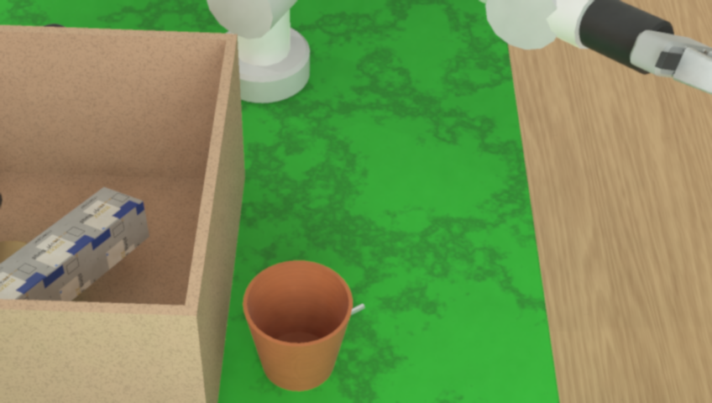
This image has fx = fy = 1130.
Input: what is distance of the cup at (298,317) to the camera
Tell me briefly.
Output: The cup at (298,317) sits 36.9 inches from the camera.
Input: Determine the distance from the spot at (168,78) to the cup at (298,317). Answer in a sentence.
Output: The direct distance between the spot at (168,78) and the cup at (298,317) works out to 9.3 inches.
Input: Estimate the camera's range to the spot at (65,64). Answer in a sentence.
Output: The spot at (65,64) lies at roughly 38.2 inches from the camera.
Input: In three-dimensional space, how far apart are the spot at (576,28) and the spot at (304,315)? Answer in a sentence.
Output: The spot at (304,315) lies at a distance from the spot at (576,28) of about 14.2 inches.
